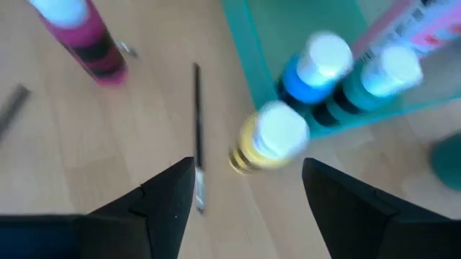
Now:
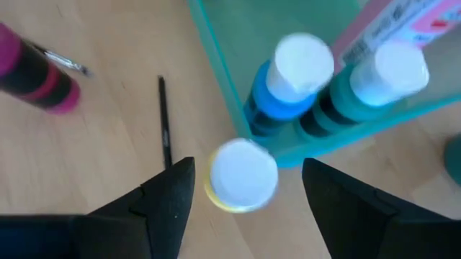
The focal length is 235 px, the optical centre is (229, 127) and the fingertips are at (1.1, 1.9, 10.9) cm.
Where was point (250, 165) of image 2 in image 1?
[289, 123]
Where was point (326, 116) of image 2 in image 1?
[338, 105]
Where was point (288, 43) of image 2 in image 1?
[319, 39]
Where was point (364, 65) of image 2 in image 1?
[372, 64]
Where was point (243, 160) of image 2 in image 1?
[283, 119]
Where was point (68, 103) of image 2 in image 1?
[117, 79]
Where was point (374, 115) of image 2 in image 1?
[376, 105]
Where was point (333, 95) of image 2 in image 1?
[345, 88]
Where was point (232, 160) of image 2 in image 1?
[275, 120]
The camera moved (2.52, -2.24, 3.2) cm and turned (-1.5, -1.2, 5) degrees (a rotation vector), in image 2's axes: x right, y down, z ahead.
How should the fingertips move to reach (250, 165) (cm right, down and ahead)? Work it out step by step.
In image 1: (289, 123)
Lens distortion: small
Without the rotation = (289, 123) rotated by (1.5, 1.2, -5) degrees = (293, 111)
Shift in y = 111 - 165 = -54 px
Pixels from centre = 111 - 127 = -16 px
Depth = (focal length * move down - pixels from centre * move ahead) / shift = (235 * (-2.24) - (-16) * 3.2) / (-54) = (-526.4 - (-51.2)) / (-54) = -475.2 / (-54) = 8.8 cm
Right of the camera = (x - centre x) * depth / focal length = (250 - 229) * 8.8 / 235 = 0.8 cm
Down from the camera = (y - centre y) * depth / focal length = (165 - 127) * 8.8 / 235 = 1.4 cm
From the fingertips = (right, down, depth) - fingertips = (0.8, 1.4, 8.8) - (1.1, 1.9, 10.9) = (-0.3, -0.5, -2.1) cm
Between the fingers? maybe
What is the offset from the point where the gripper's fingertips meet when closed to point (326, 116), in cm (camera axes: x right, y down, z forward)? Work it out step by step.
In image 1: (338, 105)
Lens distortion: small
Without the rotation = (338, 105) rotated by (1.5, 1.2, -5) degrees = (342, 89)
Shift in y = 89 - 116 = -27 px
Pixels from centre = 89 - 127 = -38 px
Depth = (focal length * move down - pixels from centre * move ahead) / shift = (235 * (-2.24) - (-38) * 3.2) / (-27) = (-526.4 - (-121.6)) / (-27) = -404.8 / (-27) = 15.0 cm
Right of the camera = (x - centre x) * depth / focal length = (326 - 229) * 15.0 / 235 = 6.2 cm
Down from the camera = (y - centre y) * depth / focal length = (116 - 127) * 15.0 / 235 = -0.7 cm
From the fingertips = (right, down, depth) - fingertips = (6.2, -0.7, 15.0) - (1.1, 1.9, 10.9) = (5.1, -2.6, 4.1) cm
Between the fingers? no
